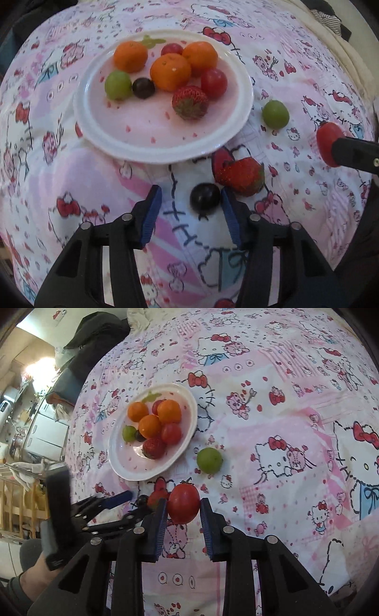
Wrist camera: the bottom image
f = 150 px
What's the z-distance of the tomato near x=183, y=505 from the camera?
~0.114 m
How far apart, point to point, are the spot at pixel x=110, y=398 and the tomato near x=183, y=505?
~0.406 m
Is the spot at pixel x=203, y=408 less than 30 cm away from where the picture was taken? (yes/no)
yes
